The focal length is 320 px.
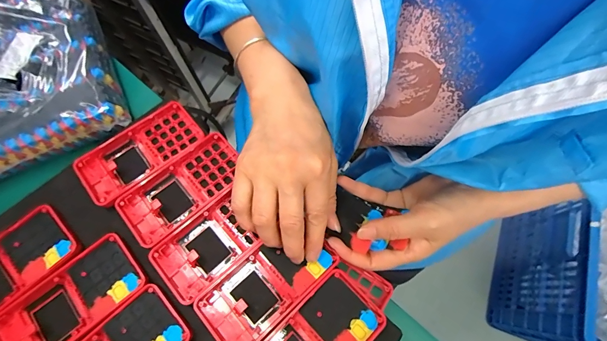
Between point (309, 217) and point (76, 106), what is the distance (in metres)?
0.295

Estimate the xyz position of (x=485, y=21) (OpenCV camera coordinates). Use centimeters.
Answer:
(10.1, -8.2, 17.7)

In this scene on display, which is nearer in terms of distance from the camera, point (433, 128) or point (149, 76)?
point (433, 128)

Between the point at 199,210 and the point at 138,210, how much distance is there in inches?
2.50

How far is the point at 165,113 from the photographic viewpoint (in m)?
0.354

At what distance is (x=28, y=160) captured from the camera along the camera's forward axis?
14.35 inches

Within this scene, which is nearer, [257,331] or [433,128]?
[433,128]

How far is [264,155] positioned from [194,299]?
0.138 m

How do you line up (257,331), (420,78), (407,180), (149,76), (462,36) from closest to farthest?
(462,36)
(420,78)
(257,331)
(407,180)
(149,76)

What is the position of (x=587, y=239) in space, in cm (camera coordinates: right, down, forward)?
(58.3, 14.1, 65.9)

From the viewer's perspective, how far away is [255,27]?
0.337 metres

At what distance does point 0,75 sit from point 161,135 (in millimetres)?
217

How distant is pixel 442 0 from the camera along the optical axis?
18.4 cm

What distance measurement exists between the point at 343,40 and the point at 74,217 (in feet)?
0.985

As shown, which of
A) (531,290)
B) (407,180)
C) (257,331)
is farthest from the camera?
(531,290)

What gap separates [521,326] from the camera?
811mm

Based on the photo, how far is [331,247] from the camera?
0.291 metres

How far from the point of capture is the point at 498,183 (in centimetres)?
24.0

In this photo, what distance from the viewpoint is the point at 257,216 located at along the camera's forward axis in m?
0.251

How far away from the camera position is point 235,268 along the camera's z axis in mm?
287

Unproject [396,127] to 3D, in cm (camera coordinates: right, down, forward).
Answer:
(7.4, -3.4, 25.3)

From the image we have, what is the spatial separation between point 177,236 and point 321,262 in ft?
0.445

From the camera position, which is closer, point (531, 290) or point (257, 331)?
point (257, 331)
